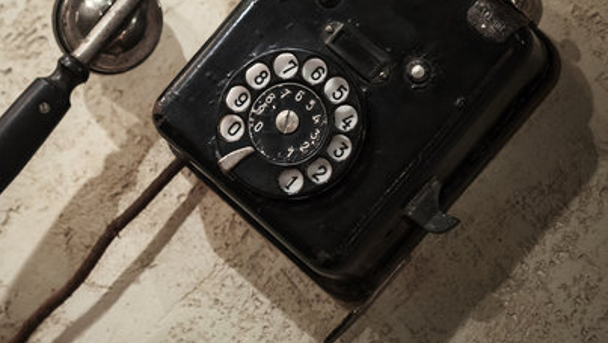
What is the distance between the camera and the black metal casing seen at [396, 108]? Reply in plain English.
I'd estimate 47.8 cm.
